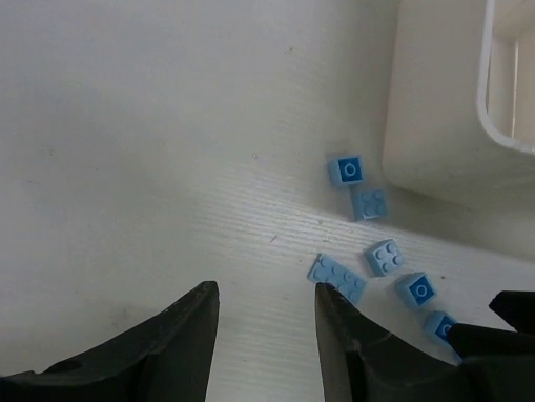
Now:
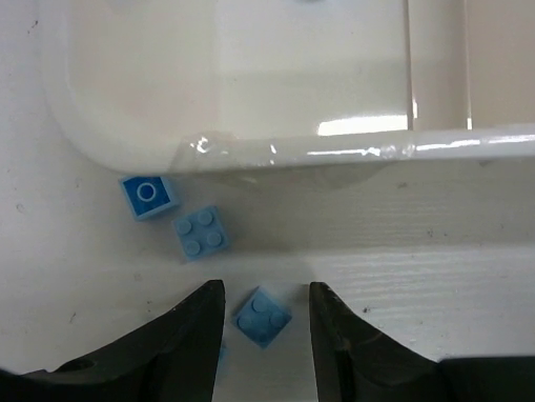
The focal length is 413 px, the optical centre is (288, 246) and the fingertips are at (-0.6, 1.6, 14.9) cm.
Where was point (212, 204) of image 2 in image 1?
[383, 189]
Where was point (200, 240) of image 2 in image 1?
[374, 207]
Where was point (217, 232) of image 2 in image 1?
[383, 206]
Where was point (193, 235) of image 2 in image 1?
[371, 203]
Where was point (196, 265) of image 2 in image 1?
[359, 225]
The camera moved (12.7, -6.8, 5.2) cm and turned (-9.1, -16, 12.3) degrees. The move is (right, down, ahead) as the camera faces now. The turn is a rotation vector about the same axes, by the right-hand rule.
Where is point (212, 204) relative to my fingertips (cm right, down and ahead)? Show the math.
In image 1: (383, 189)
Lens distortion: small
With the camera's turn undone = (383, 189) rotated by (9.1, 16, -12.3) degrees = (498, 74)
Shift in x = 498 − 212 = 286 px
Pixels from centre = 498 − 288 = 210 px
Depth = (focal length × move right − pixels from centre × move ahead) / shift = (413 × 12.7 − 210 × 5.2) / 286 = (5245.1 − 1092) / 286 = 4153.1 / 286 = 14.5 cm
Right of the camera = (x − centre x) × depth / focal length = (212 − 288) × 14.5 / 413 = -2.7 cm
Down from the camera = (y − centre y) × depth / focal length = (204 − 246) × 14.5 / 413 = -1.5 cm
Offset = (right, down, depth) − fingertips = (-2.7, -1.5, 14.5) − (-0.6, 1.6, 14.9) = (-2.1, -3.1, -0.4) cm
If I closed now, would that point be between the fingertips? no
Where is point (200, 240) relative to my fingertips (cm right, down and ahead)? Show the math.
In image 1: (374, 207)
Lens distortion: small
With the camera's turn undone = (374, 207) rotated by (9.1, 16, -12.3) degrees = (490, 98)
Shift in x = 490 − 200 = 290 px
Pixels from centre = 490 − 288 = 202 px
Depth = (focal length × move right − pixels from centre × move ahead) / shift = (413 × 12.7 − 202 × 5.2) / 290 = (5245.1 − 1050.4) / 290 = 4194.7 / 290 = 14.5 cm
Right of the camera = (x − centre x) × depth / focal length = (200 − 288) × 14.5 / 413 = -3.1 cm
Down from the camera = (y − centre y) × depth / focal length = (240 − 246) × 14.5 / 413 = -0.2 cm
Offset = (right, down, depth) − fingertips = (-3.1, -0.2, 14.5) − (-0.6, 1.6, 14.9) = (-2.5, -1.8, -0.4) cm
If I closed now, would that point be between the fingertips? maybe
